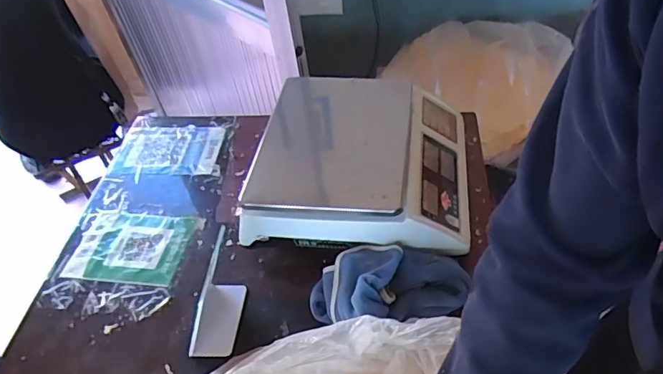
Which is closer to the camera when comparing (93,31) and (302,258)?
(302,258)

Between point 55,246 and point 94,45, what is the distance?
763mm

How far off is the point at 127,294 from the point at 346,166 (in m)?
0.373

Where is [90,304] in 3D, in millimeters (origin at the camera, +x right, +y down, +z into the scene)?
(-346, 173, 731)

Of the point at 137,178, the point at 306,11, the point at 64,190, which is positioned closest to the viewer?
the point at 137,178

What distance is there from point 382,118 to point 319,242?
0.248 meters

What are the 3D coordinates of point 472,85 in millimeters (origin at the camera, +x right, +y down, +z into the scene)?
(370, -261, 1239)

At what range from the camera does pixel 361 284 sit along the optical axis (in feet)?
1.944

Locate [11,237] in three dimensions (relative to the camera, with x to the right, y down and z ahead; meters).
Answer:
(-1.225, 0.202, 2.001)

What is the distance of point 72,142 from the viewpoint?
1696mm

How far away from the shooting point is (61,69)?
1654 mm

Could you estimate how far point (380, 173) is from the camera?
2.297ft

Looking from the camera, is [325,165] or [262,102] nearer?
[325,165]

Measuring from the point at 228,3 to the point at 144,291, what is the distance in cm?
66.7

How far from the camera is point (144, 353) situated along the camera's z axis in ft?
2.193

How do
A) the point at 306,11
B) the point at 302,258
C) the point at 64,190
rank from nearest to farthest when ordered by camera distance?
the point at 302,258 < the point at 306,11 < the point at 64,190

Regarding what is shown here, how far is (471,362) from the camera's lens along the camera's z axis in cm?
38.3

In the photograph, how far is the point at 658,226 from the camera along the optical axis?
265 mm

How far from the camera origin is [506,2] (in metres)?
1.451

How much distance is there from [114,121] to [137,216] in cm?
102.4

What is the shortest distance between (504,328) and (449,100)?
932 mm

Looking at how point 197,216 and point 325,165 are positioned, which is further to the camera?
point 197,216

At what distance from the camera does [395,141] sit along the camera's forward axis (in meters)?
0.769
